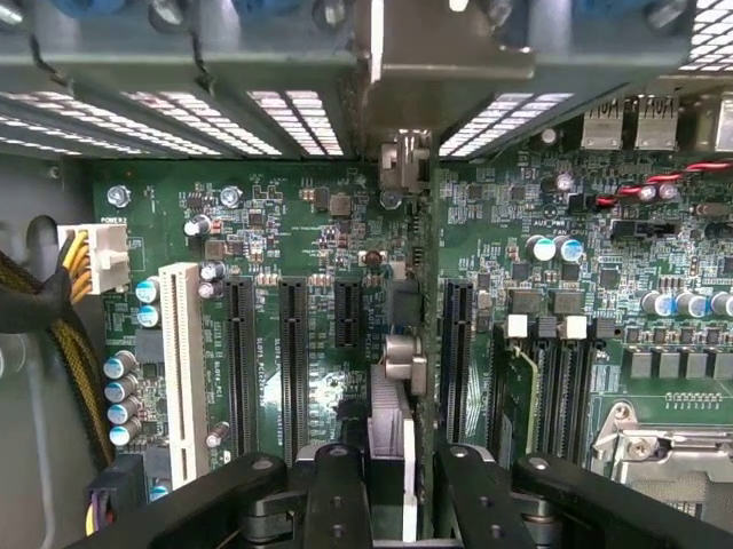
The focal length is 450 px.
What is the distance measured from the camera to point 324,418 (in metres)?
0.178

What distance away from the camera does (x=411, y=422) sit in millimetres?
123

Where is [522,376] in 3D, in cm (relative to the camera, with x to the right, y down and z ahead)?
(5.3, 3.2, 15.0)

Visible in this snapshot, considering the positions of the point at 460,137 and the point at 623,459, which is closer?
the point at 460,137

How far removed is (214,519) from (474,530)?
0.161 feet

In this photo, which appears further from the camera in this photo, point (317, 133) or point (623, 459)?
point (623, 459)

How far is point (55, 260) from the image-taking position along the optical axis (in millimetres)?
157

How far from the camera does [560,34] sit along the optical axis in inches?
2.21

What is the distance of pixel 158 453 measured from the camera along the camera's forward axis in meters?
0.178

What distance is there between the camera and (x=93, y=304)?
16.6 cm

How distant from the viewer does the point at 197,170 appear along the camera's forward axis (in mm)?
166

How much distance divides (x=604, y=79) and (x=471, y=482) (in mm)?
78

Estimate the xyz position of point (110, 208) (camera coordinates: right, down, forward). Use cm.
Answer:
(-9.6, -2.7, 16.8)

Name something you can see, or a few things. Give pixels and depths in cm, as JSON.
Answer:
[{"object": "gpu", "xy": [389, 430], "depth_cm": 12.2}, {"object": "green motherboard", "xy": [332, 229], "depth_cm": 16.8}]

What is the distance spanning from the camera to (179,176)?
166 mm

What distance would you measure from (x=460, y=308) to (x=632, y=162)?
0.269 ft

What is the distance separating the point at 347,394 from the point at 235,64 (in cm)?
13.8
